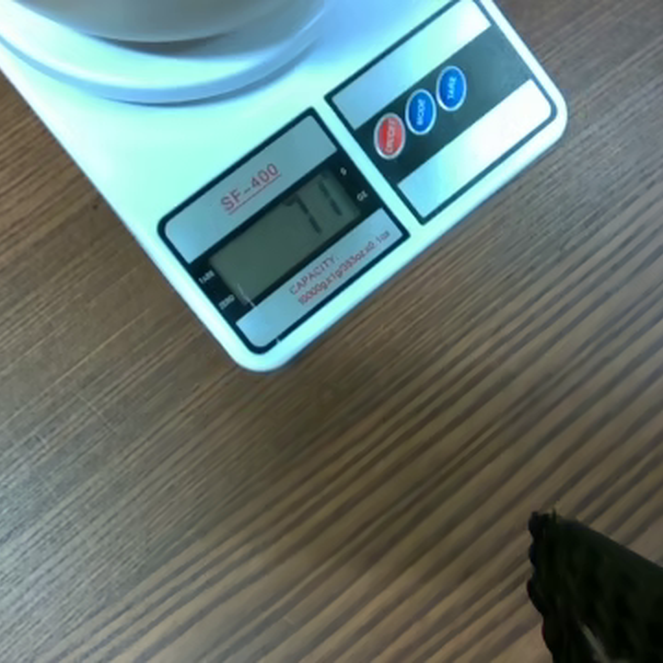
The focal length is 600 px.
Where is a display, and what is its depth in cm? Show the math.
Pixel: (284, 240)
Edges: (227, 283), (343, 189)
Size in the image = √((343 − 227)² + (283 − 189)²) = 149 px
Actual size ≈ 5.1 cm
Distance = focal length × actual size ÷ size in the image = 600 × 5.1 ÷ 149 = 20.5 cm
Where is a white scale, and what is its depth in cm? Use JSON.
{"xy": [284, 185], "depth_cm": 20.1}
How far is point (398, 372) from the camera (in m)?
0.217
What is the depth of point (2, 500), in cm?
20.6
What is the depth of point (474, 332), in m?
0.220
